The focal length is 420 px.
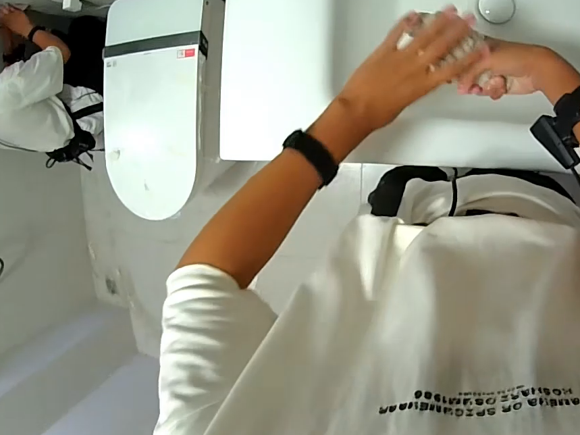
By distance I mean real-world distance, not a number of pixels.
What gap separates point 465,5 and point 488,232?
1.522 ft

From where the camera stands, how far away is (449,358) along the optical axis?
262 mm

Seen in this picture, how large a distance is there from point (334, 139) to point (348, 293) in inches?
6.35

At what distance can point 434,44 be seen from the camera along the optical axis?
0.40 metres

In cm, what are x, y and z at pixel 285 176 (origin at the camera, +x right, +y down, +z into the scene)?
(-0.5, -4.0, 41.6)

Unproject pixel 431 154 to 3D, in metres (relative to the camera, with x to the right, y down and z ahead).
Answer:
(0.207, -0.093, 0.583)

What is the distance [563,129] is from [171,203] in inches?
42.98

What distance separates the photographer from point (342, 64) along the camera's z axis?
0.60 metres

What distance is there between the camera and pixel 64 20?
1.35 meters

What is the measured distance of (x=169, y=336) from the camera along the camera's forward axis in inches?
13.70

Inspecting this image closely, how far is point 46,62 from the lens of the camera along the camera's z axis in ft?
3.61

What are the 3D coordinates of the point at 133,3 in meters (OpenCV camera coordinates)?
(-0.520, -0.640, 1.112)

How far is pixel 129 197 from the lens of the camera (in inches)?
50.65

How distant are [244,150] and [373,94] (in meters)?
0.28

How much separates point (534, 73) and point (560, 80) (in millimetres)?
38

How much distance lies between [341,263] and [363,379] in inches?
5.38

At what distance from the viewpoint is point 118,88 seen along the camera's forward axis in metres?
1.19

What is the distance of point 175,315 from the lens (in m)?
0.36
